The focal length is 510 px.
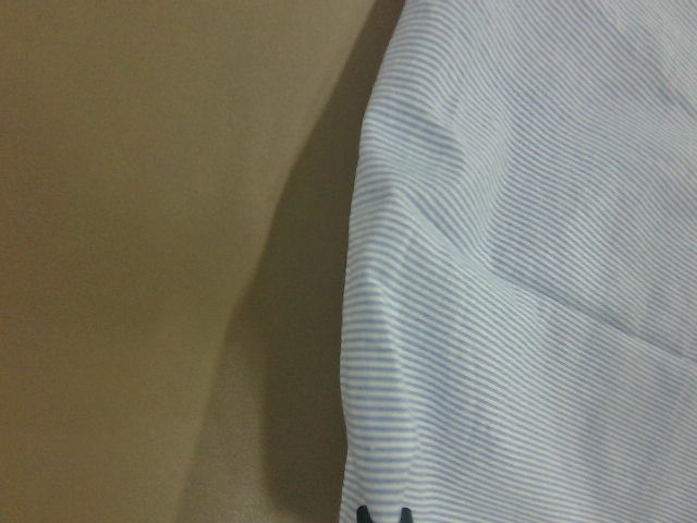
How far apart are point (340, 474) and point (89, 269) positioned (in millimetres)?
116

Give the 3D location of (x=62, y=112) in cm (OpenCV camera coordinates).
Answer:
(-8.6, -4.5, 15.1)

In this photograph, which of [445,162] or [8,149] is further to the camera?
[445,162]

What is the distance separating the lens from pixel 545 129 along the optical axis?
0.209m

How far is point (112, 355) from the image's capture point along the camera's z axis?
161mm

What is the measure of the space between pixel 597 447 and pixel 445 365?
0.331 feet

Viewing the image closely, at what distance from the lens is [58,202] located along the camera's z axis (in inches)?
6.01

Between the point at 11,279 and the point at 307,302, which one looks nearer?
the point at 11,279

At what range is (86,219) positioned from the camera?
156mm

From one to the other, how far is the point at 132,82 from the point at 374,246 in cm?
9.2

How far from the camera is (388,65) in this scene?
17.8cm

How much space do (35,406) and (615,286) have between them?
22.9 centimetres

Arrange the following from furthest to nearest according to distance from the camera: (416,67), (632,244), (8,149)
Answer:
(632,244) > (416,67) > (8,149)

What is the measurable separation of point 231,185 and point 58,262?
5.8cm

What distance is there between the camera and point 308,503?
0.190 metres

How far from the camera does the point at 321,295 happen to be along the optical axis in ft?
0.609

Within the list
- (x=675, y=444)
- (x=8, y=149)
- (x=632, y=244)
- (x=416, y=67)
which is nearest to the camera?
(x=8, y=149)

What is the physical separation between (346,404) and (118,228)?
9.0cm

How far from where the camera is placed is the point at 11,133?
0.147 meters

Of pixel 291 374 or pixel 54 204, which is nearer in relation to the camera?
pixel 54 204

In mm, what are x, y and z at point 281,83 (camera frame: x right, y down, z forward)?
(-23, -62, 174)

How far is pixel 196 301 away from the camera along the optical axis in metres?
0.169

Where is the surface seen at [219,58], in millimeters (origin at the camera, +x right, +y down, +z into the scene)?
(-43, -68, 166)
